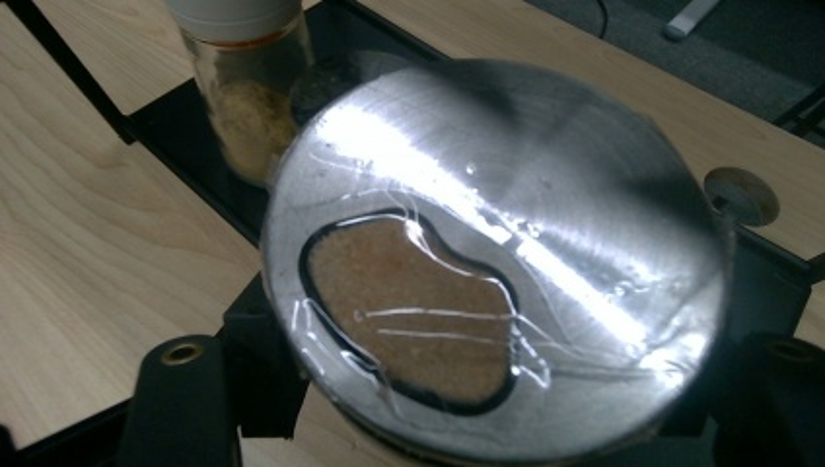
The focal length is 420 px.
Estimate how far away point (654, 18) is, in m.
1.572
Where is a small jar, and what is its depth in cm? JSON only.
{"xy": [244, 34], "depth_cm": 16.6}
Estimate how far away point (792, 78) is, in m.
1.428
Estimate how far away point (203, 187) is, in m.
0.251
